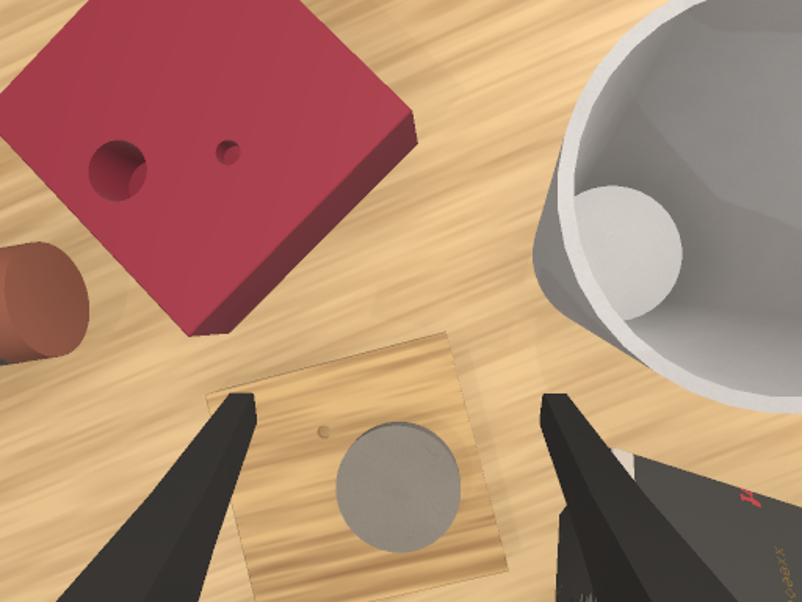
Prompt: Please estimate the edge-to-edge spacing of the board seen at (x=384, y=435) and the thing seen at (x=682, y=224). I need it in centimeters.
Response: 3.8

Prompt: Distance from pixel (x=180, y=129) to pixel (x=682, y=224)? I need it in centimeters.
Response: 18.1

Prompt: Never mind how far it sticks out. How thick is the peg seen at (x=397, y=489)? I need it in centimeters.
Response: 4.5

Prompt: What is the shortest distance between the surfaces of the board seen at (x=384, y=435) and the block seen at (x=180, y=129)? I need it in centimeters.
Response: 2.1

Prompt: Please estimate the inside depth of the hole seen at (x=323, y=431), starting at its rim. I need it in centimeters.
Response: 0.3

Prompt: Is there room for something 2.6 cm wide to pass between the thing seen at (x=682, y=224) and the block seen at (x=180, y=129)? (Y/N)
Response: Y

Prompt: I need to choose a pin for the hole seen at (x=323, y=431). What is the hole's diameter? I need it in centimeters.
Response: 0.5

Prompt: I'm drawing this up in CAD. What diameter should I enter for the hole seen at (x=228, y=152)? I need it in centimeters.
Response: 0.9

